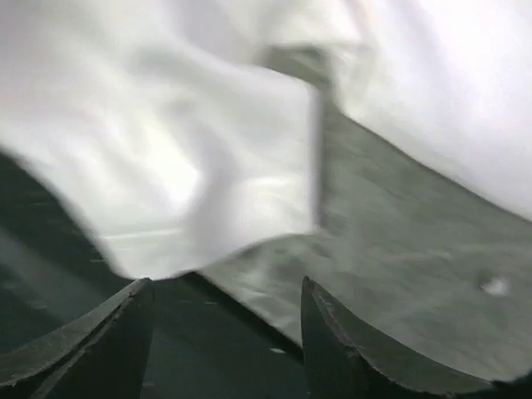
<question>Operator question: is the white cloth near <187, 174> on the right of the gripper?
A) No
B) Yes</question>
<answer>A) No</answer>
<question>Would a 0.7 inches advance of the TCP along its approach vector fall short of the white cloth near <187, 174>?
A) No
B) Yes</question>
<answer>B) Yes</answer>
